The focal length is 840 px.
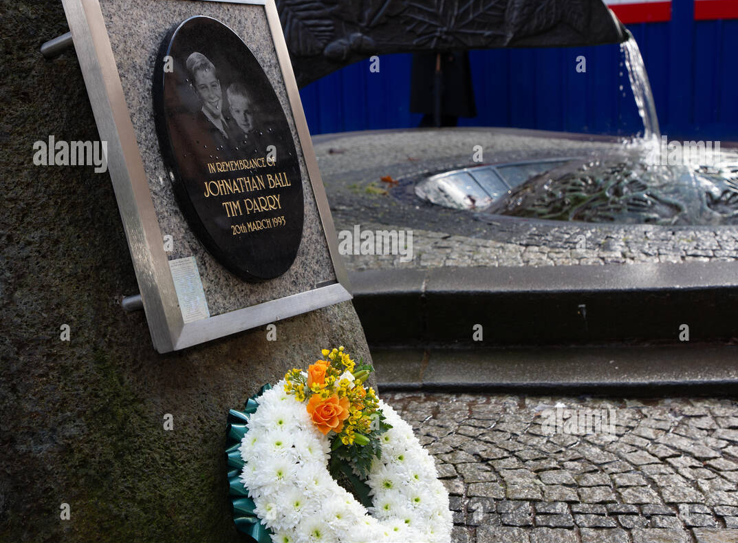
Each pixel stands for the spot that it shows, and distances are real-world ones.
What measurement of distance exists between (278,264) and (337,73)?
8890 mm

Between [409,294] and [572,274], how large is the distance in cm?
67

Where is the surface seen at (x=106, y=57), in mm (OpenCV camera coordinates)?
(-505, -411, 1614)

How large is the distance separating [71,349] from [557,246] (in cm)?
285

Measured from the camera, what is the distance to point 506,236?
4300 millimetres

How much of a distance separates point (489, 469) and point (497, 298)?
0.94m

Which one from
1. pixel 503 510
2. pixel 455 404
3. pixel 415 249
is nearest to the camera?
pixel 503 510

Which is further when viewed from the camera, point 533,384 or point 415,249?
point 415,249

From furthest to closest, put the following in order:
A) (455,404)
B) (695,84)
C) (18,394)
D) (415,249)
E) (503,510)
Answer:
(695,84) > (415,249) > (455,404) > (503,510) > (18,394)

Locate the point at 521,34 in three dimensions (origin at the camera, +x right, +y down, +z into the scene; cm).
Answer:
(89, -138, 488)

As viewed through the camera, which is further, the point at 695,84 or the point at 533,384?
the point at 695,84

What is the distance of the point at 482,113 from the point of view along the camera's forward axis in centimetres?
1041

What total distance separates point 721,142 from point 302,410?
316 inches

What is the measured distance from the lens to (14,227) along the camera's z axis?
163 cm

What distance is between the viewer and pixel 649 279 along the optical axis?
10.7 ft

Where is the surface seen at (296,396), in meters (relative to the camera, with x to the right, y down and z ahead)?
(-0.15, 0.26, 1.77)

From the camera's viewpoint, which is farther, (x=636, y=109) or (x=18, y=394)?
(x=636, y=109)

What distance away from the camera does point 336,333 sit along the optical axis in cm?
221

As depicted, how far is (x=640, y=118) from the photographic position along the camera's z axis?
982 cm

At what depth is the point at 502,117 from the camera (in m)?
10.4

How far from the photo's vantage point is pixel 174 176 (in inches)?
66.8

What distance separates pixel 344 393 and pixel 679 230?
10.1ft

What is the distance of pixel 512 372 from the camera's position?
3.09 m
